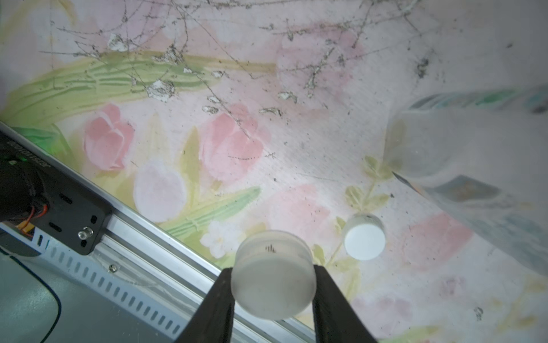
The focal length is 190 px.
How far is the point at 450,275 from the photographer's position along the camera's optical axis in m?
0.20

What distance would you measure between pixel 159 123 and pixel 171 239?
0.404 ft

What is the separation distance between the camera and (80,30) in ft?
0.57

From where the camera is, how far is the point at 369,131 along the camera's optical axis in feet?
0.57

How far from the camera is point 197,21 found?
0.537 feet

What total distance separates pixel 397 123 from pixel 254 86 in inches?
5.12

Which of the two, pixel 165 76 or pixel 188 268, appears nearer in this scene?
pixel 165 76

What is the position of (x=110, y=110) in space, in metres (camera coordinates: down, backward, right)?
(-0.053, -0.190, -0.160)

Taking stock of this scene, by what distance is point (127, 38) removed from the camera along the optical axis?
17.2cm

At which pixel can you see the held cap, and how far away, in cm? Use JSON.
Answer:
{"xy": [271, 285], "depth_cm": 8.3}

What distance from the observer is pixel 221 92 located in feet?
0.58

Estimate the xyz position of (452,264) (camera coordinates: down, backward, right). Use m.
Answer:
(0.094, -0.198, 0.187)

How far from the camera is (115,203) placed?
216 millimetres

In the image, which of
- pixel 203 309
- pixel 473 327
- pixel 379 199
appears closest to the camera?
pixel 203 309

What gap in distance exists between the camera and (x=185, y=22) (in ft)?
0.54

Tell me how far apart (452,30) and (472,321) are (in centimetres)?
27.9

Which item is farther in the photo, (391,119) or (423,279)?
(423,279)

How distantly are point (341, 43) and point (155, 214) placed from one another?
0.24 metres
